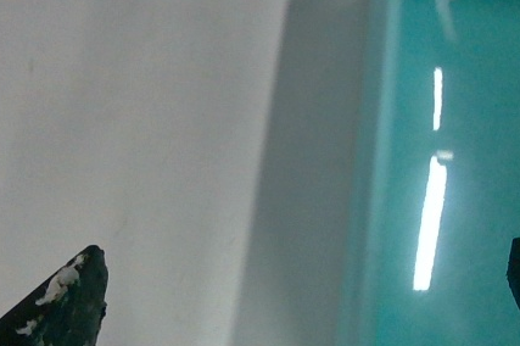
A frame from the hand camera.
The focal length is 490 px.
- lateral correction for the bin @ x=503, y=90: Right.
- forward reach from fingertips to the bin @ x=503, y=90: 134 mm.
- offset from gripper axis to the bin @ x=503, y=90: Right by 101 mm and down by 20 mm.
